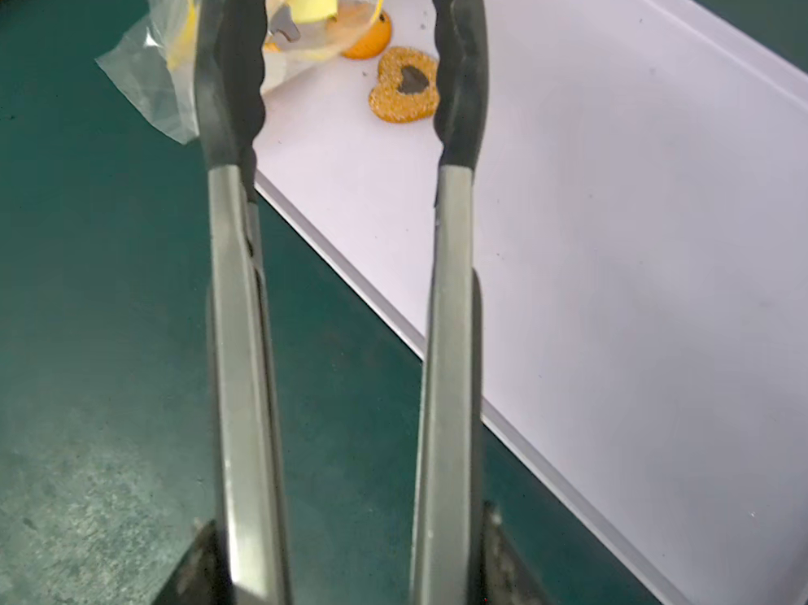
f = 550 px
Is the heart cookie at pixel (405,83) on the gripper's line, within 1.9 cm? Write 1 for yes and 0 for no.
0

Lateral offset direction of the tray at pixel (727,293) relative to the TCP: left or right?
right

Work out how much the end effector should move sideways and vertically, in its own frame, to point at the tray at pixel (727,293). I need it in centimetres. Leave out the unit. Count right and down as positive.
[20.5, 6.7]

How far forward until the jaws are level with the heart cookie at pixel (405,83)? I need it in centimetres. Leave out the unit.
29.6

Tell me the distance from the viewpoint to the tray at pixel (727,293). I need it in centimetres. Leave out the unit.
29.8

